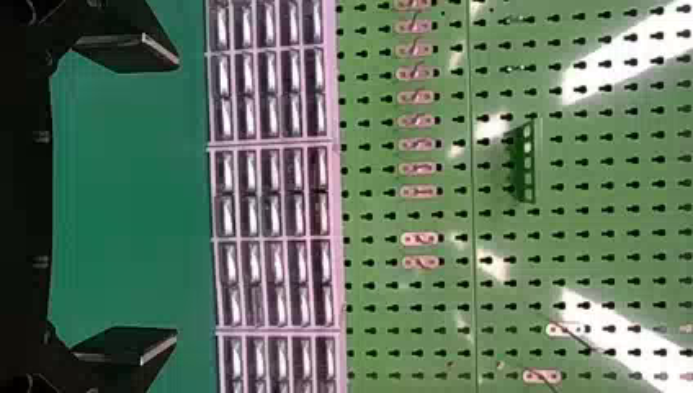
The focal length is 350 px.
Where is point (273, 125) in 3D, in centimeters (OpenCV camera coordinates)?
(-13.0, -13.0, 61.8)

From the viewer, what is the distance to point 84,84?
380mm

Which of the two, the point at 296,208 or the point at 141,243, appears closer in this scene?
the point at 141,243

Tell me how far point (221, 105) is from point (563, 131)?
26.65 inches

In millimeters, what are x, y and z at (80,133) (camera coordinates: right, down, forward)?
(-284, -70, 370)

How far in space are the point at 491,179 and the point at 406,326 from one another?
362 millimetres

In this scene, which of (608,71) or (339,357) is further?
(608,71)

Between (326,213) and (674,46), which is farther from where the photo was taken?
(674,46)

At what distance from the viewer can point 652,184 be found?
71.2 centimetres

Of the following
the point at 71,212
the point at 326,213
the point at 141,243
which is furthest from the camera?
the point at 326,213

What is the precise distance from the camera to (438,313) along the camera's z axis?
0.754 metres

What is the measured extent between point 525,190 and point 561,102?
204 millimetres

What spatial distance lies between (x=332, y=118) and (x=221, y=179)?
0.230 m

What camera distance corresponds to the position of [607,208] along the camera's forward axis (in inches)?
28.54

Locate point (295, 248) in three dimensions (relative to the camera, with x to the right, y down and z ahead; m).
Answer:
(-0.093, 0.085, 0.621)

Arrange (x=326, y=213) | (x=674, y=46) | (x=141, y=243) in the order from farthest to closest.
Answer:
(x=674, y=46) → (x=326, y=213) → (x=141, y=243)

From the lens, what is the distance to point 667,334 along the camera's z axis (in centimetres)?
71.7

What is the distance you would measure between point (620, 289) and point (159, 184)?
883mm

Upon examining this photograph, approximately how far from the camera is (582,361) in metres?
0.731

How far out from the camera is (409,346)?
29.98 inches

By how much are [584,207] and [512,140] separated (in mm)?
202

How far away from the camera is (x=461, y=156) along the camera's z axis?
74.3cm

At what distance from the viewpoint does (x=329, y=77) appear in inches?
24.79
